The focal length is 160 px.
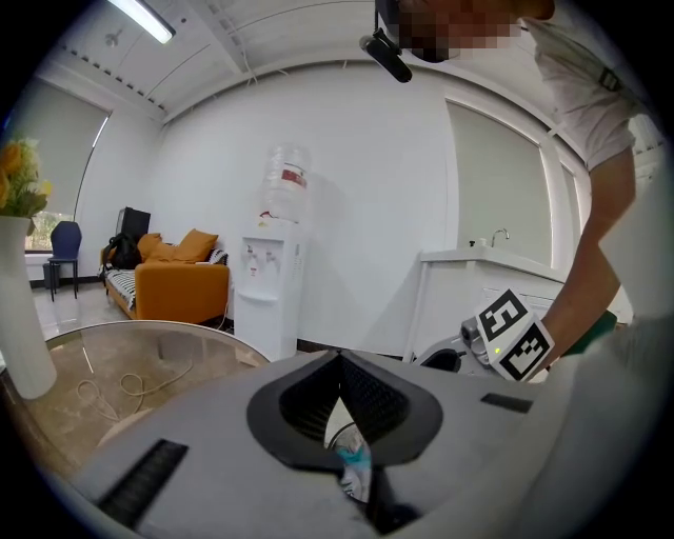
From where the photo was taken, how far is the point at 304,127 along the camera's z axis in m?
1.04

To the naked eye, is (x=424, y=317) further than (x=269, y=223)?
Yes

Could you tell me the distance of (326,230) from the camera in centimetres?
103.1

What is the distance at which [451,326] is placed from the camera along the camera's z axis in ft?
1.86

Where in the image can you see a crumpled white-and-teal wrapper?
(354,454)

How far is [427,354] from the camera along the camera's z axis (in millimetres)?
205

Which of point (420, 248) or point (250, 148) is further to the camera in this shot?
point (250, 148)

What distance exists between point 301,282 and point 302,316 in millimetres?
247

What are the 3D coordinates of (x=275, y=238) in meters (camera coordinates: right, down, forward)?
(-0.308, -0.151, 0.740)

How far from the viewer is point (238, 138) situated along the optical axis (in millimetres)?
1131

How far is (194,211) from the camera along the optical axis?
3.956 feet

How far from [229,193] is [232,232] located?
14.37 inches

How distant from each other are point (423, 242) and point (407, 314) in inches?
19.01

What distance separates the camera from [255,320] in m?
0.77

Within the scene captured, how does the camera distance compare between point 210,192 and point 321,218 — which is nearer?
point 321,218

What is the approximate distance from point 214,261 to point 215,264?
2.39 inches

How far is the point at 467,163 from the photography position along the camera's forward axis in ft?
3.10

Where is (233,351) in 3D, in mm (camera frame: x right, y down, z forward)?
(-264, 206, 331)
